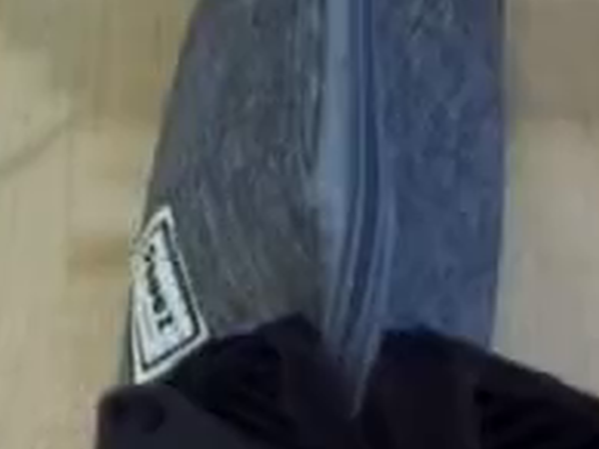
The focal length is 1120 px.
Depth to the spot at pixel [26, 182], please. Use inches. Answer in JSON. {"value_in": 13}
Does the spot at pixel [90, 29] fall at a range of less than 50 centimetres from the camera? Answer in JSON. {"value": true}
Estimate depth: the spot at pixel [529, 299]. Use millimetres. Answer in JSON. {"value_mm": 312}
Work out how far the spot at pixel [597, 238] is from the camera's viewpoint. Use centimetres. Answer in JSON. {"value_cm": 33}
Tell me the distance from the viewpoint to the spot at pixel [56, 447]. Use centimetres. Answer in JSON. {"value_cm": 27}
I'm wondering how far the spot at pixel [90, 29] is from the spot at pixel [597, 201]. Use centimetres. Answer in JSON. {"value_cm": 17}
